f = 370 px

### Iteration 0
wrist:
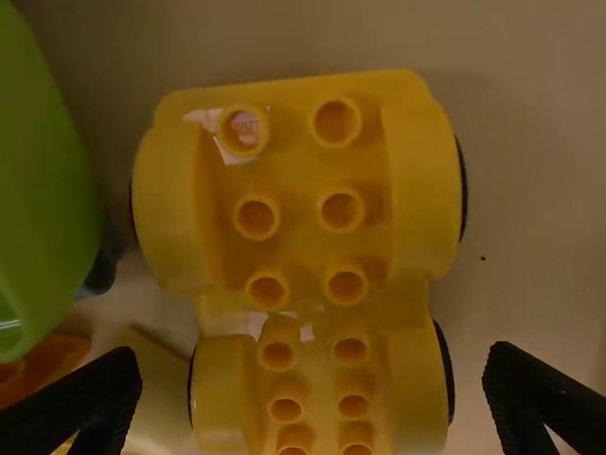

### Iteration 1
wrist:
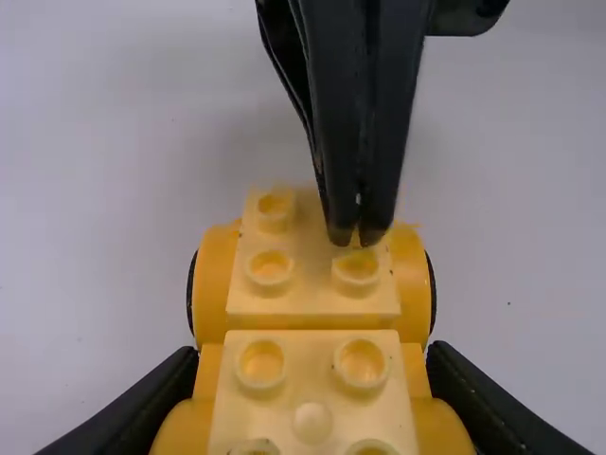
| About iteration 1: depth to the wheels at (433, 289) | 0.09 m. |
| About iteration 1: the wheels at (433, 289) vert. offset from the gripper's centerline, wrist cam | 0.02 m up. |
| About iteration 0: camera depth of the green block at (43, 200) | 0.06 m. |
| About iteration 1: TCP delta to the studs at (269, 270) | 0.01 m to the left, 0.03 m up and 0.01 m back. |
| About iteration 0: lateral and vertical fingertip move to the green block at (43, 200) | 0.04 m to the left and 0.05 m up. |
